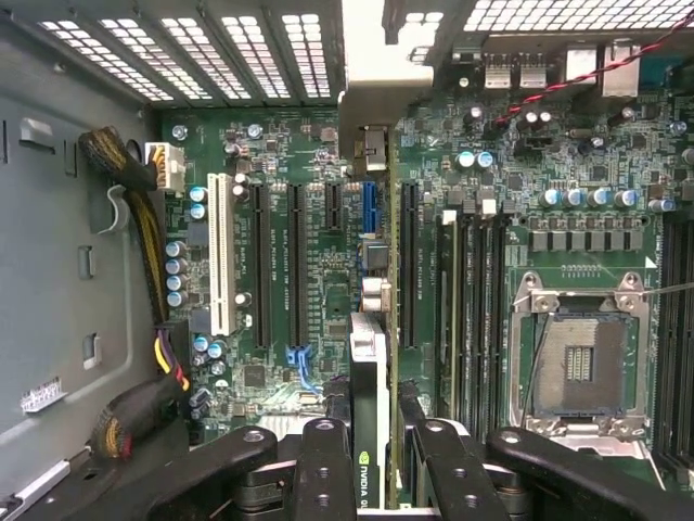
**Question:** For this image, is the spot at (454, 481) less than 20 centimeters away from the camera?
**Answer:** yes

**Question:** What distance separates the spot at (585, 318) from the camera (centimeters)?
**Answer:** 23.4 centimeters

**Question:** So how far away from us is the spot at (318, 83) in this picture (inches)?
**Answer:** 7.8 inches

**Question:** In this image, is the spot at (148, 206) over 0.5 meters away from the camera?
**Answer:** no

